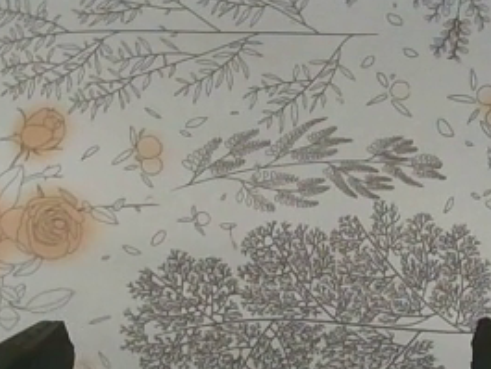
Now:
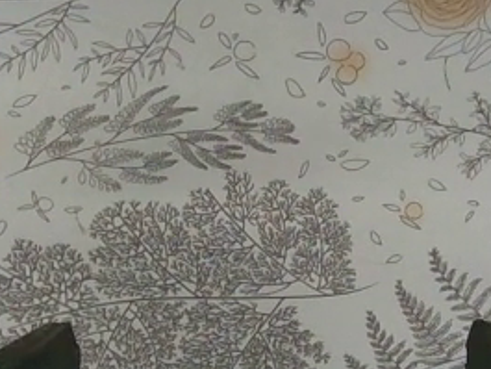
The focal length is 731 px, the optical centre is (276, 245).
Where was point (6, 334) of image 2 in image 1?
[151, 341]
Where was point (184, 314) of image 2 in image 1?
[322, 338]
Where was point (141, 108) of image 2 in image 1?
[301, 136]
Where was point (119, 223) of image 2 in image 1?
[269, 242]
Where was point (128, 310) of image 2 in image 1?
[269, 329]
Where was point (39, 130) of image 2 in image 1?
[206, 150]
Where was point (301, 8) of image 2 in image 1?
[455, 54]
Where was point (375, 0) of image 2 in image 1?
out of view
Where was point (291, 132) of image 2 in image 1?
[439, 168]
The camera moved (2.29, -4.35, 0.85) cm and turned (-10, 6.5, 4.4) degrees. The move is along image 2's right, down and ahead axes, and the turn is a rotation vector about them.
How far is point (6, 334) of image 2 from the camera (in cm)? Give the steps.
Match in image 1: (151, 341)
Lens distortion: small
With the camera's turn undone = (151, 341) rotated by (10, -6.5, -4.4) degrees = (68, 226)
Shift in y = 226 - 334 = -108 px
Pixels from centre = 226 - 245 = -19 px
Depth = (focal length * move down - pixels from centre * move ahead) / shift = (731 * (-4.35) - (-19) * 0.85) / (-108) = (-3179.85 - (-16.15)) / (-108) = -3163.7 / (-108) = 29.3 cm
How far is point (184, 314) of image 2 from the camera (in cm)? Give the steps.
Match in image 1: (322, 338)
Lens distortion: small
With the camera's turn undone = (322, 338) rotated by (10, -6.5, -4.4) degrees = (241, 209)
Shift in y = 209 - 314 = -105 px
Pixels from centre = 209 - 245 = -36 px
Depth = (focal length * move down - pixels from centre * move ahead) / shift = (731 * (-4.35) - (-36) * 0.85) / (-105) = (-3179.85 - (-30.6)) / (-105) = -3149.25 / (-105) = 30.0 cm
